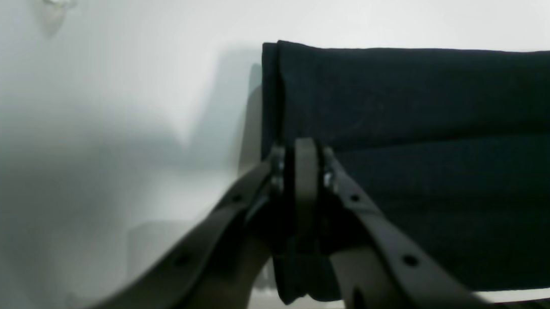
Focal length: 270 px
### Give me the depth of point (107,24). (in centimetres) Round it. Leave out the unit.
21

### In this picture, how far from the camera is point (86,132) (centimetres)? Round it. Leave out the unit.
22

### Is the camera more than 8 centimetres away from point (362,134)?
Yep

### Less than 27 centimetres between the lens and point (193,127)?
Yep

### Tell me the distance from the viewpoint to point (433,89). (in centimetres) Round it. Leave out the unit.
18

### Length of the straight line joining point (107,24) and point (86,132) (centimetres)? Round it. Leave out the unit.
8

